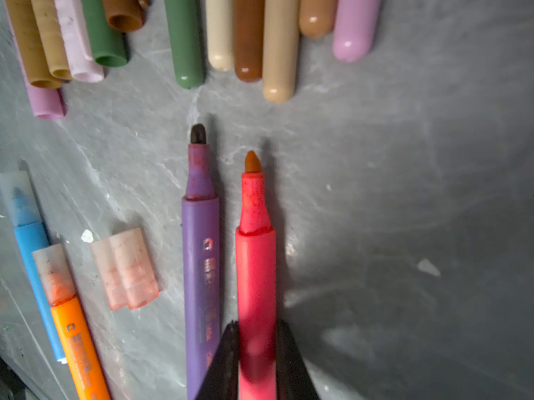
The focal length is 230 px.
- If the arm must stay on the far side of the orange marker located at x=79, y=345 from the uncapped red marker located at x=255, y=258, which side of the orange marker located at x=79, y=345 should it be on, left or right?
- Left.
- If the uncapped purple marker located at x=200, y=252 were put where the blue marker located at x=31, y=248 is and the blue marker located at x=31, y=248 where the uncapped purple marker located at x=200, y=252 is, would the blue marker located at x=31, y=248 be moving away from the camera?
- No.
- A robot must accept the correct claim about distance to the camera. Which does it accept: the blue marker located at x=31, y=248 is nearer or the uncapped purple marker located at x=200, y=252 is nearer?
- The uncapped purple marker is nearer.
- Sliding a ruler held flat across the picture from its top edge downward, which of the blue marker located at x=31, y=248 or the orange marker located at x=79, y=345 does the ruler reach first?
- The blue marker.
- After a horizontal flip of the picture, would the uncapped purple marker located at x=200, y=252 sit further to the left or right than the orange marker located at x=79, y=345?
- Left.
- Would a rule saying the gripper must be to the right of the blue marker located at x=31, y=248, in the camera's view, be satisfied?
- Yes.
